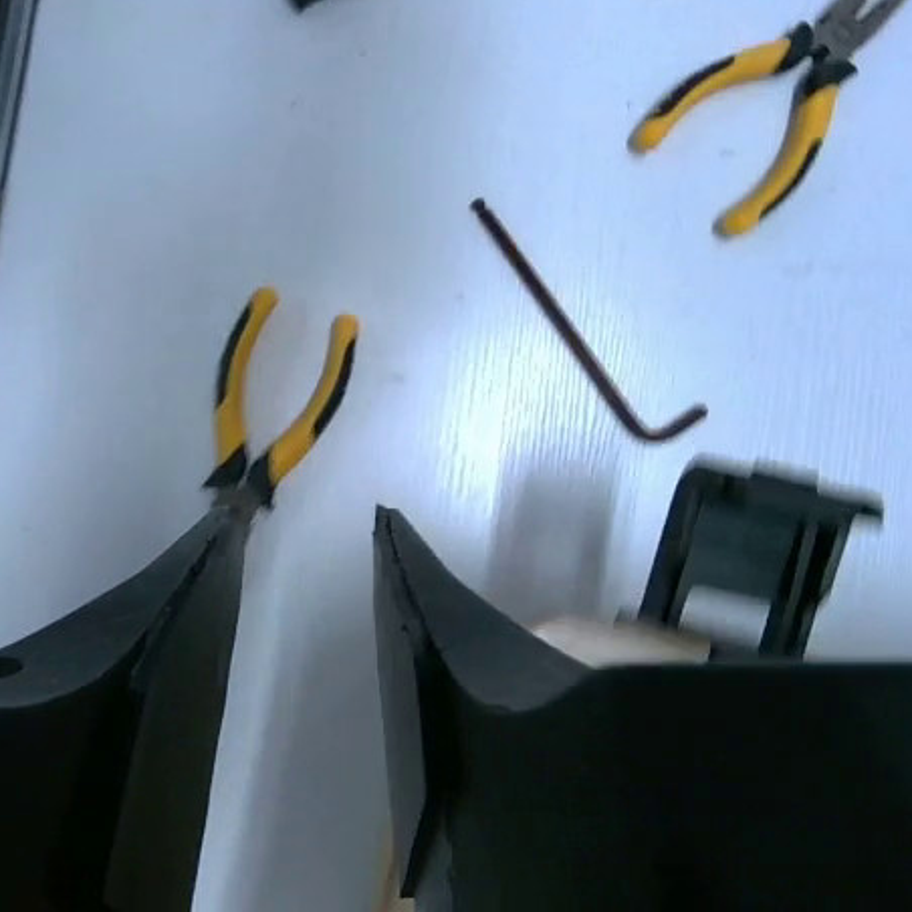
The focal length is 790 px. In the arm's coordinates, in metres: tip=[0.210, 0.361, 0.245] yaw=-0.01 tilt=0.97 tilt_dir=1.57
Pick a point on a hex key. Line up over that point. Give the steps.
Hex key: pixel (570, 329)
Spot straight below the gripper: (333, 515)
Gap right in the image ≈ 0.110 m
Gap up in the image ≈ 0.087 m
Image right, in the arm's axes = (cos(yaw), sin(yaw)) = (cos(-0.01), sin(-0.01)) = (1.000, -0.010)
Image up, in the arm's axes = (-sin(yaw), cos(yaw)) = (0.010, 1.000)
Move = gap right × image right + gap up × image up = 0.110 × (1.000, -0.010) + 0.087 × (0.010, 1.000) = (0.111, 0.086) m
New position = tip + move = (0.210, 0.361) + (0.111, 0.086) = (0.321, 0.447) m
Distance to move = √(0.111² + 0.086²) = 0.140 m
Lined up before the move (within 0.02 m)? 0.140 ≥ 0.02, so no
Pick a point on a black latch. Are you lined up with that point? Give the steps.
Black latch: pixel (753, 551)
Spot straight below the gripper: (333, 515)
Gap right in the image ≈ 0.128 m
Gap up in the image ≈ -0.010 m
Image right, in the arm's axes = (cos(yaw), sin(yaw)) = (cos(-0.01), sin(-0.01)) = (1.000, -0.010)
Image up, in the arm's axes = (-sin(yaw), cos(yaw)) = (0.010, 1.000)
Move = gap right × image right + gap up × image up = 0.128 × (1.000, -0.010) + (-0.010) × (0.010, 1.000) = (0.128, -0.011) m
New position = tip + move = (0.210, 0.361) + (0.128, -0.011) = (0.338, 0.350) m
Distance to move = √(0.128² + (-0.011)²) = 0.128 m
Lined up (within 0.02 m)? 0.128 ≥ 0.02, so no
